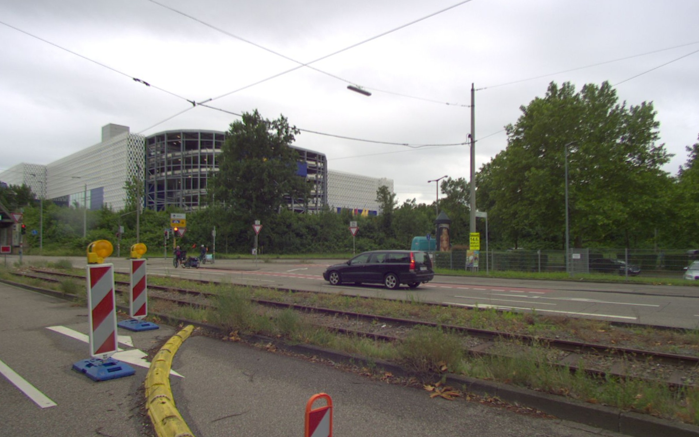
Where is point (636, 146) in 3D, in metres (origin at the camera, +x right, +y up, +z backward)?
(23.08, 5.63, -36.50)

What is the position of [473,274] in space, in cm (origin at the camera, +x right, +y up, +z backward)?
(638, -279, -2285)

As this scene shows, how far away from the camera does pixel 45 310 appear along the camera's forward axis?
10.3 meters

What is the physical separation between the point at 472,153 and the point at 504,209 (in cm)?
1771

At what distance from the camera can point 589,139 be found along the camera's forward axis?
36.0m

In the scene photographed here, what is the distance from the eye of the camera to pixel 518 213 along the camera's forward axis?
3700 cm

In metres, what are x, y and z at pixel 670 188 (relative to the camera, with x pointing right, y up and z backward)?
(26.28, 2.39, -37.16)

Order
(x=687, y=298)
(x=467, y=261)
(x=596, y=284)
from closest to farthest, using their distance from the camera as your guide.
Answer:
(x=687, y=298)
(x=596, y=284)
(x=467, y=261)

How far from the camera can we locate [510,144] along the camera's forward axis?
136 feet

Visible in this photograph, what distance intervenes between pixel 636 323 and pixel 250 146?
60.9 meters

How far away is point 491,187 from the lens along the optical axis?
46.5 metres

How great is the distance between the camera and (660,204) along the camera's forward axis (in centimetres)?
3447

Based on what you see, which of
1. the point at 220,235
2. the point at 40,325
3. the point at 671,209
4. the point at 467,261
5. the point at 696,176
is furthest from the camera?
the point at 220,235

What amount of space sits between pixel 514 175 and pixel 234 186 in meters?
42.9

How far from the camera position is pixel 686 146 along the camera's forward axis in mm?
43041

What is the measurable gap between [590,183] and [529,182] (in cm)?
497

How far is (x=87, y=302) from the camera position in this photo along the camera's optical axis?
11138mm

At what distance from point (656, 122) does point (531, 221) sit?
40.6ft

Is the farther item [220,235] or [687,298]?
[220,235]

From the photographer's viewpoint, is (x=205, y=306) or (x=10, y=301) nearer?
(x=205, y=306)

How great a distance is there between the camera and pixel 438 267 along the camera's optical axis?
1577 centimetres

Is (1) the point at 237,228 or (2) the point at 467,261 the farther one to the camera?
(1) the point at 237,228

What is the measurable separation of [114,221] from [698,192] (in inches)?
2829
